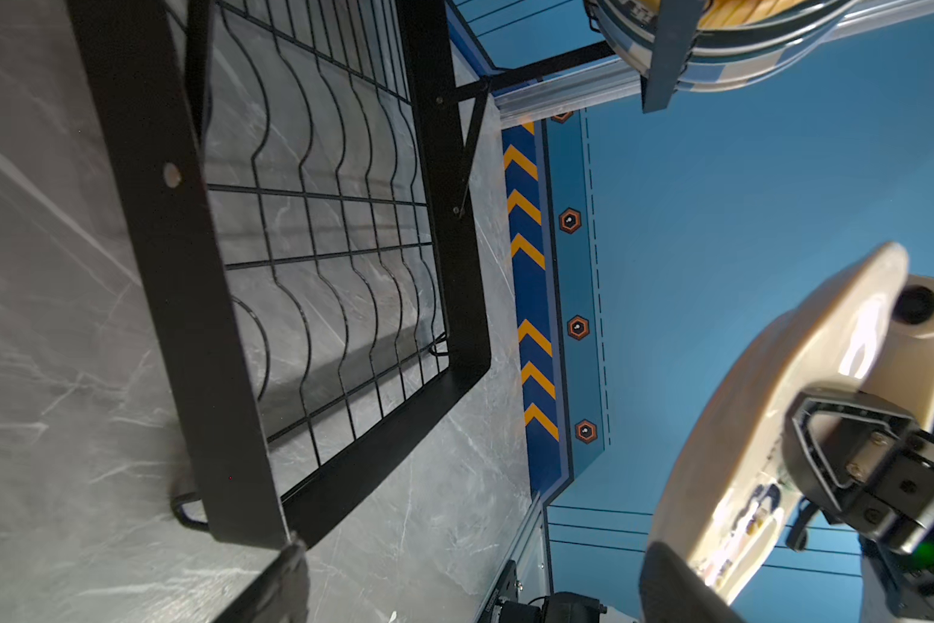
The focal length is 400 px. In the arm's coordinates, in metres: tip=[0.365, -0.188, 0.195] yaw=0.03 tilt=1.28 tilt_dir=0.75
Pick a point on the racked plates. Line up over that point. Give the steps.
Racked plates: pixel (747, 50)
Going straight down, the gripper lands at: (60, 514)
Offset right in the picture ≈ 0.129 m
Offset up in the picture ≈ 0.218 m
Picture right, in the arm's axes = (cos(yaw), sin(yaw)) = (cos(0.03), sin(0.03)) = (1.000, 0.030)
Picture up, in the arm's axes = (-sin(yaw), cos(yaw)) = (-0.030, 1.000)
Move = offset right × picture right + offset up × picture up = 0.129 × (1.000, 0.030) + 0.218 × (-0.030, 1.000) = (0.122, 0.222) m
Goal = tip + move = (0.365, -0.188) + (0.122, 0.222) = (0.487, 0.034) m
Length of the move = √(0.122² + 0.222²) = 0.253 m
Already lined up (within 0.02 m)? 0.253 ≥ 0.02, so no
